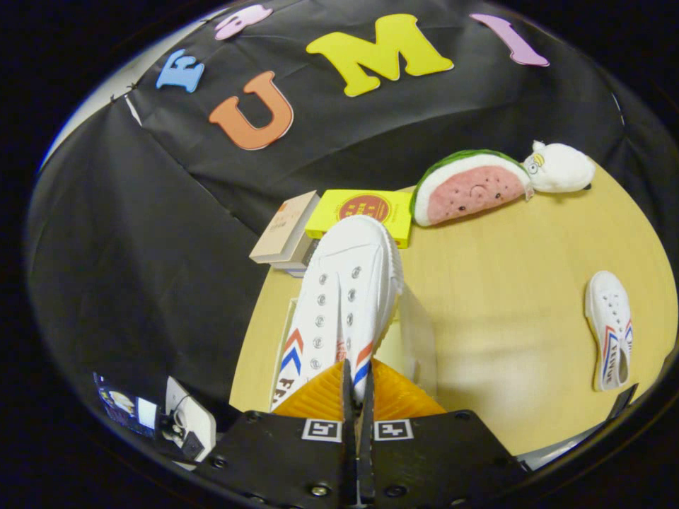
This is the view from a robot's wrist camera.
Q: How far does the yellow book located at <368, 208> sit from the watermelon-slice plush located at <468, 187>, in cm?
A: About 25.8 cm
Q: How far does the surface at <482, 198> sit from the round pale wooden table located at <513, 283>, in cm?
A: About 22.0 cm
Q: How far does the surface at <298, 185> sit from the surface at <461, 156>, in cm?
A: About 61.9 cm
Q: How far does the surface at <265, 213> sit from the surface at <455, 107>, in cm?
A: About 88.9 cm
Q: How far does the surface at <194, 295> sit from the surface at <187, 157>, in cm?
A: About 70.5 cm
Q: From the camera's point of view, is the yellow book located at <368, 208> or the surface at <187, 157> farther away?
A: The surface at <187, 157>
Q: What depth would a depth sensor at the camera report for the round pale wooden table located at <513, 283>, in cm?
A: About 32.1 cm
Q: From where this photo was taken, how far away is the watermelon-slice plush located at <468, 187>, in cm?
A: About 40.6 cm
